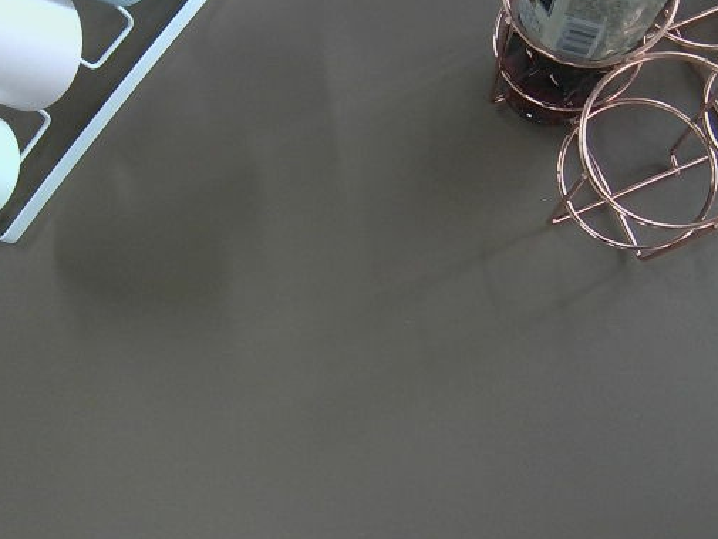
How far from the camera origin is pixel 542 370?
0.411 meters

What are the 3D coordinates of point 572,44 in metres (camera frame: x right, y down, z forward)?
(0.101, -0.107, 0.308)

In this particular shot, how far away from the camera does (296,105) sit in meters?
0.453

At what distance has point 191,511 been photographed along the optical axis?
1.394 feet

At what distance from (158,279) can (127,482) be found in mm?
132

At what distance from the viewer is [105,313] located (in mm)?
449

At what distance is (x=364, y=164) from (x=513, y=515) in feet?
0.796

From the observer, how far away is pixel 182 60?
467 mm

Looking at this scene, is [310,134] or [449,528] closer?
[449,528]

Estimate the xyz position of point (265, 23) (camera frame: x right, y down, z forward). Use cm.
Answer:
(-6.5, -17.2, 46.4)

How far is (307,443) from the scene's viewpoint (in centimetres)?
42.2

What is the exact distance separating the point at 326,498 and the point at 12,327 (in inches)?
9.41

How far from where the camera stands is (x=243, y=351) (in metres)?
0.435

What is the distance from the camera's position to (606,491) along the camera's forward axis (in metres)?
0.397

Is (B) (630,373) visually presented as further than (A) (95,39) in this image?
No

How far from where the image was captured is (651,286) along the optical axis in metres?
0.410

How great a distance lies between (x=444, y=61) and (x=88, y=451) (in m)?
0.348

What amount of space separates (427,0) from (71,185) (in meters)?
0.276

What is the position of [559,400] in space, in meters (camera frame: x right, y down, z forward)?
(0.125, 0.082, 0.408)

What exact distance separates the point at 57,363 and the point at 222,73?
224mm

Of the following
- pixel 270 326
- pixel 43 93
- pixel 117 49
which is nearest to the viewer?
pixel 43 93

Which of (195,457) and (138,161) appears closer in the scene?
(195,457)

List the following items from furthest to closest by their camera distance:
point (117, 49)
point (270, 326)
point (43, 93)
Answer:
1. point (117, 49)
2. point (270, 326)
3. point (43, 93)
